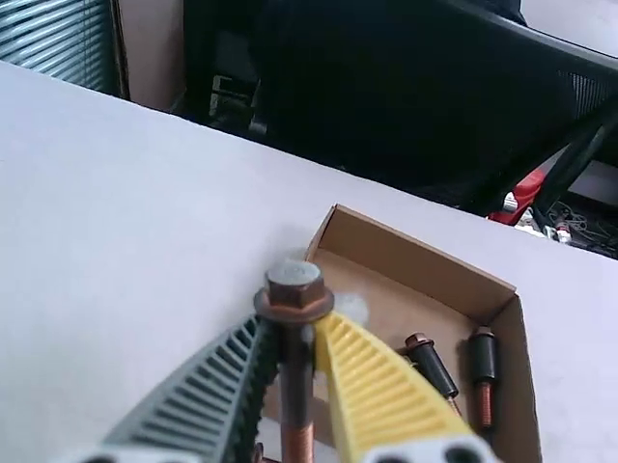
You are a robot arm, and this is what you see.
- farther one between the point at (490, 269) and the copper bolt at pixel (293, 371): point at (490, 269)
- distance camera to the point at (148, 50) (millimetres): 1212
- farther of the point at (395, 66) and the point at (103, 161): point at (395, 66)
